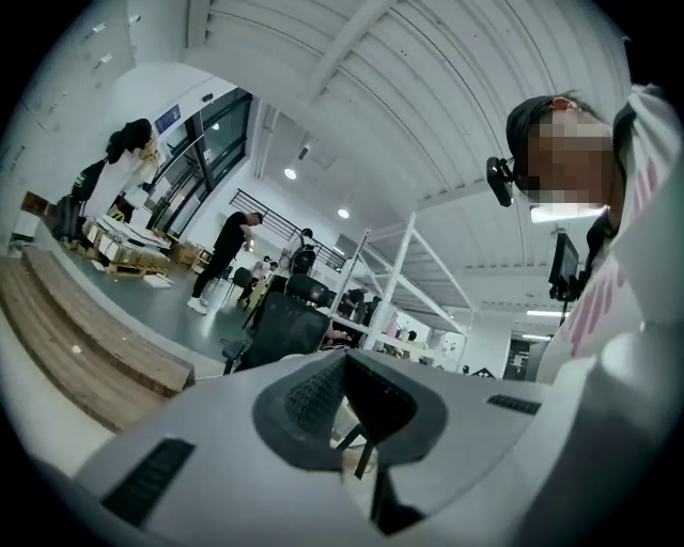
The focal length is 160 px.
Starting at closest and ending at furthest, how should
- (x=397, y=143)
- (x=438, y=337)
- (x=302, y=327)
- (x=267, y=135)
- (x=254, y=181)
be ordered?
(x=302, y=327)
(x=397, y=143)
(x=438, y=337)
(x=267, y=135)
(x=254, y=181)

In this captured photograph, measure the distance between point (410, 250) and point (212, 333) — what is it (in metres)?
2.078

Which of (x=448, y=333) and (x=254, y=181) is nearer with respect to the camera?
(x=448, y=333)

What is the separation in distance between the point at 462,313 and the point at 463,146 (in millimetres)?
5514

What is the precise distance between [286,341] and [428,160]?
2.169 meters

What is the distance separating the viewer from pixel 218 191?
13.349 ft

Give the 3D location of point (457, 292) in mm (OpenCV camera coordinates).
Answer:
(1405, 262, 1718)

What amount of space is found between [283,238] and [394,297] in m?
5.578

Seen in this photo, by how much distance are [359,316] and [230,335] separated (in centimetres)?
143.2

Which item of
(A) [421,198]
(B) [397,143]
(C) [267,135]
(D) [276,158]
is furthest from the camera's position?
(D) [276,158]

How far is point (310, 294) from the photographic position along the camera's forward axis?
3.829ft

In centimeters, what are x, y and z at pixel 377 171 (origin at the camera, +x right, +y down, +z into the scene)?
(39.8, -113.6, 164.8)

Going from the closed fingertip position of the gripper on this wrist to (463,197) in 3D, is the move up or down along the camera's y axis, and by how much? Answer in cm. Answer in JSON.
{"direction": "up", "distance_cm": 85.7}

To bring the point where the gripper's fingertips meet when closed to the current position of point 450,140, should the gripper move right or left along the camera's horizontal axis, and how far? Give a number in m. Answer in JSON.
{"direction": "right", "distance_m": 1.019}

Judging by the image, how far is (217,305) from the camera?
7.134 ft

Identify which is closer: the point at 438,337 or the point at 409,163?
the point at 409,163

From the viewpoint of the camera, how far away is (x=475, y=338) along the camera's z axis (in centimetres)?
413.0

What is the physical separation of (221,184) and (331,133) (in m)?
4.921

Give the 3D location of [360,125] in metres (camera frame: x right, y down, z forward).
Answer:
(0.189, -1.545, 1.360)

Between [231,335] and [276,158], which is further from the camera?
[276,158]

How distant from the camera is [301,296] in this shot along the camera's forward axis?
115.3 cm

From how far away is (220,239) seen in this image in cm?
177.7

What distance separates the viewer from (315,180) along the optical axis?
532.6cm

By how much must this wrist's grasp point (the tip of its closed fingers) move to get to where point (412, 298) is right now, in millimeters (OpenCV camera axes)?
(610, 196, 1256)

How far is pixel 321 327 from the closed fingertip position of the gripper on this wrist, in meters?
1.120

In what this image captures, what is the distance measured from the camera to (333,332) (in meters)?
1.923

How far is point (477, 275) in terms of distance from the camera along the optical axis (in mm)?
2566
